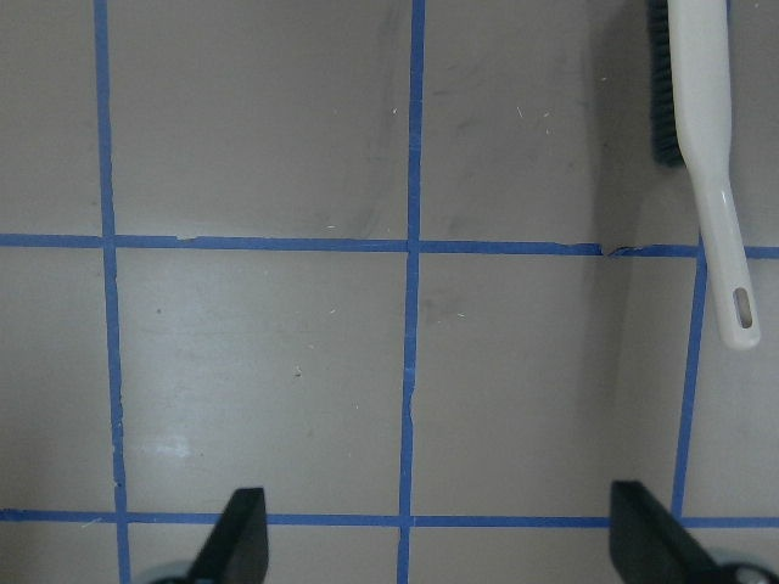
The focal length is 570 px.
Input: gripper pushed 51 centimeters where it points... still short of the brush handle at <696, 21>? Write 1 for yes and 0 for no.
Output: 0
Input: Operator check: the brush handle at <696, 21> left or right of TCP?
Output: For the brush handle at <696, 21>, it's right.
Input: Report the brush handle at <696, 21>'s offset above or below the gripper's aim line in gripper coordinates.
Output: Move the gripper 22.0 centimeters up.
